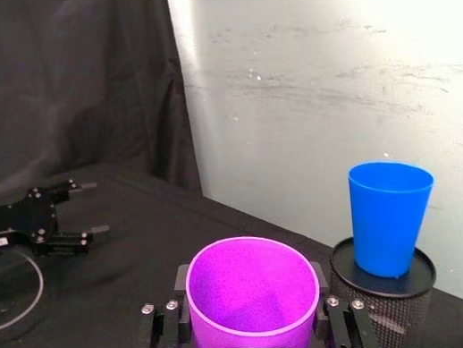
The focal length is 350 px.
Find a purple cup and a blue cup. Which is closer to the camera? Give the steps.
Purple cup: pixel (252, 287), depth ≈ 16.8 cm
Blue cup: pixel (384, 220), depth ≈ 26.5 cm
Depths: 16.8 < 26.5
Answer: purple cup
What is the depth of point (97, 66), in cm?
82.7
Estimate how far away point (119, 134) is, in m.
0.897
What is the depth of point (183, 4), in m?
0.979
